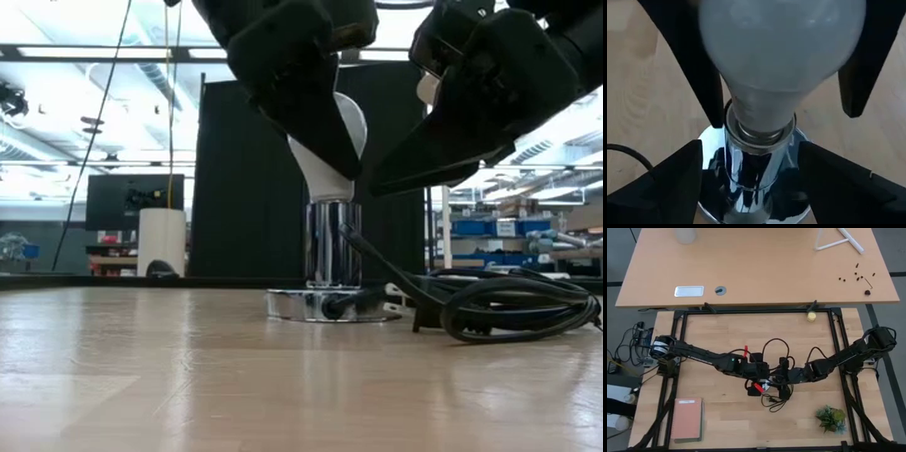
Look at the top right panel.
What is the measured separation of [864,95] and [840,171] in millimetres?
39

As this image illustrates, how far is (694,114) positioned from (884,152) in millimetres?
167

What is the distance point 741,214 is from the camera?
0.550 ft

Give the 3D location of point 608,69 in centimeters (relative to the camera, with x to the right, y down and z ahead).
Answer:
(-16.4, -4.7, 25.7)

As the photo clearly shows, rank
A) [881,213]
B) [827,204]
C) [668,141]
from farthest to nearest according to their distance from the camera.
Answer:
[668,141]
[827,204]
[881,213]

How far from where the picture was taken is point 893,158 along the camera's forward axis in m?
0.220

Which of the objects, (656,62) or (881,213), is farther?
(656,62)

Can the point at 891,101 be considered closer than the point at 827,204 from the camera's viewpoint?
No

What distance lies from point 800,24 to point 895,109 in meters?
0.222

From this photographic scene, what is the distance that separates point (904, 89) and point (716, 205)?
222 millimetres

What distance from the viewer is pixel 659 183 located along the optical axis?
2.58 inches

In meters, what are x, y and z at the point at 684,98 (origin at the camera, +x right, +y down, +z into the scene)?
(-0.072, -0.014, 0.241)

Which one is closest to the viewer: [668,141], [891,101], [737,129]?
[737,129]

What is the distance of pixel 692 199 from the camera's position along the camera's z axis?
0.285 ft

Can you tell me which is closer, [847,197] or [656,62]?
[847,197]

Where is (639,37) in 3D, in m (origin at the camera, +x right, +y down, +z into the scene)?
(-0.148, -0.094, 0.296)

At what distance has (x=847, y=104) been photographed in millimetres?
110

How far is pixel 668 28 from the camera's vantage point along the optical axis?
0.291 feet

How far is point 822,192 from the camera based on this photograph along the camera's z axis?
88 millimetres

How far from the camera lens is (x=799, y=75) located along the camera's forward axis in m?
0.076

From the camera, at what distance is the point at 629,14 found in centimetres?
32.5

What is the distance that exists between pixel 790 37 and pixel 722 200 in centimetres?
13.5

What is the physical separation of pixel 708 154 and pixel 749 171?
0.056 meters
